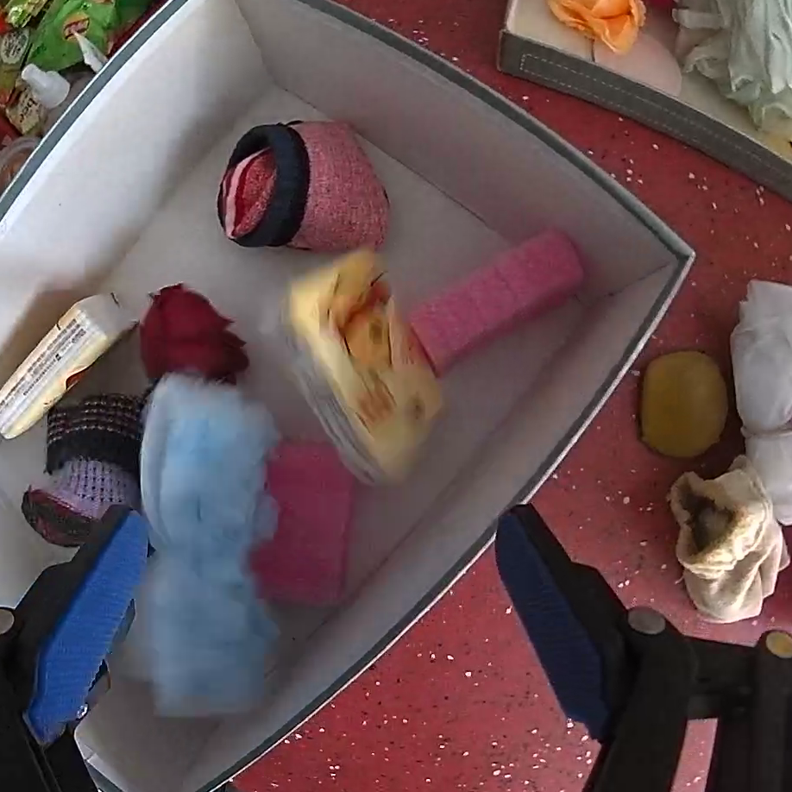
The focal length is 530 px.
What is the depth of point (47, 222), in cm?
19.8
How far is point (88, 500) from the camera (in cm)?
20.3
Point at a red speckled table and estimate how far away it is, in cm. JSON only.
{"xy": [506, 750], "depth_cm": 21.7}
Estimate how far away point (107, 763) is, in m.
0.162
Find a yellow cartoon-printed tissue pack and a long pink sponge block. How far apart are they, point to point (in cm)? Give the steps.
Yellow cartoon-printed tissue pack: pixel (364, 367), depth: about 18.7 cm
Long pink sponge block: pixel (496, 298), depth: about 18.9 cm
Difference in the image plane: about 5.6 cm
Depth difference = 18.9 - 18.7 = 0.2 cm
Total distance = sqrt(difference in the image plane^2 + depth difference^2) = sqrt(5.6^2 + 0.2^2) = 5.6 cm
